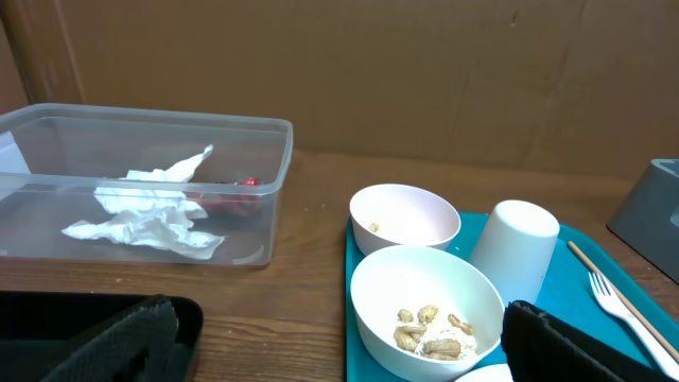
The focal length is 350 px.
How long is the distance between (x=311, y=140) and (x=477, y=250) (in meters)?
0.362

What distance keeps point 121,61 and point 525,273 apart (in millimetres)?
635

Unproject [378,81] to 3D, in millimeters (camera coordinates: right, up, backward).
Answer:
(60, 180, -558)

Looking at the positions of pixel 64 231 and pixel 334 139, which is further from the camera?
pixel 334 139

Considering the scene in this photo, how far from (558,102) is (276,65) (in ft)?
1.554

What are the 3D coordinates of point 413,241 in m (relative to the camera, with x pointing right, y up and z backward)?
(0.084, -0.057, -0.401)

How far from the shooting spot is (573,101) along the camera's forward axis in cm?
57.6

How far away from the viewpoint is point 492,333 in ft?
0.833

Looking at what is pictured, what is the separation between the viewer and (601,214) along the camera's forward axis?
509mm

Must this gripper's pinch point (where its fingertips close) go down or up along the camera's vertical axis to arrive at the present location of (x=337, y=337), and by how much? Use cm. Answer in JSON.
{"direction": "down", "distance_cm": 8.7}

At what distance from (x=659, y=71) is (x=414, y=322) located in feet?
1.990

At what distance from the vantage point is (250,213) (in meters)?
0.308

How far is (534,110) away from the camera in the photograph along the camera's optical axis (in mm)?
584

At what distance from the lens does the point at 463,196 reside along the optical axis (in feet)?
1.700

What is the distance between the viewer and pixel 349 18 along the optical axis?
1.678 ft

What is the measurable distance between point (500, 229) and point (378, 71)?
0.340 m

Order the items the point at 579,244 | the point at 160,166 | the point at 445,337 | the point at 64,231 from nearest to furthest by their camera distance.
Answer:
the point at 445,337
the point at 64,231
the point at 579,244
the point at 160,166

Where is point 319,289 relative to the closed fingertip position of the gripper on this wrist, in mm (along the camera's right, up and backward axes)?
(-19, -59, -236)

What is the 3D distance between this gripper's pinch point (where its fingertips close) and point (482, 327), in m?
0.222

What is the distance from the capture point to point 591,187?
59.2 cm

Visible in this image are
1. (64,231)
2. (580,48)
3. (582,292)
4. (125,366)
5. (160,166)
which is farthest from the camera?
(580,48)

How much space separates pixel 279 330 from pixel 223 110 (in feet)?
1.373

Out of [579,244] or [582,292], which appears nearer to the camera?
[582,292]

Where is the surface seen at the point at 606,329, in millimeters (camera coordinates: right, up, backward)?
(245, -127, -315)

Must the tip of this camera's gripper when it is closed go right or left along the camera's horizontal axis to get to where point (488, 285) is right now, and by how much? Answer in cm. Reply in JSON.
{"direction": "right", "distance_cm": 12.1}

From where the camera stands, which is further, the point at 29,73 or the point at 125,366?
the point at 29,73

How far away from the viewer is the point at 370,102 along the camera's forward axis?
1.893ft
